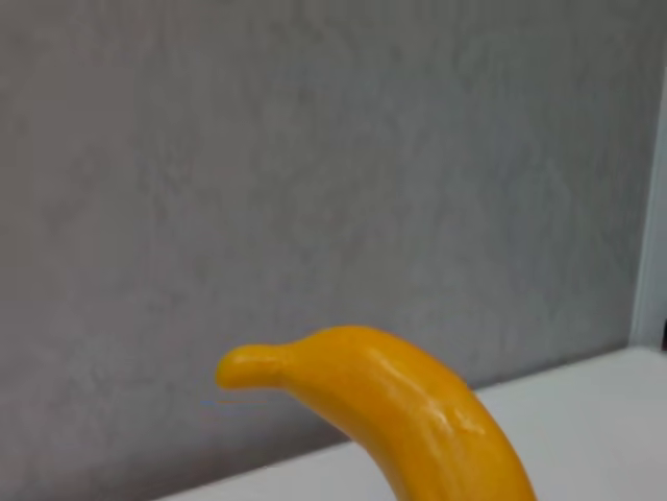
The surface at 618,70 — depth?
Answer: Approximately 28.2 inches.
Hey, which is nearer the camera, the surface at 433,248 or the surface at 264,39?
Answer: The nearer one is the surface at 264,39.
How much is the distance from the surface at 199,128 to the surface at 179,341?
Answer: Just about 7.6 inches.
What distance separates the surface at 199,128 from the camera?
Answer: That's 21.2 inches.
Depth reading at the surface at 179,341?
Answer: Looks like 22.8 inches.
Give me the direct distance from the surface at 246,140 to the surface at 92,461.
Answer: It's about 12.5 inches.
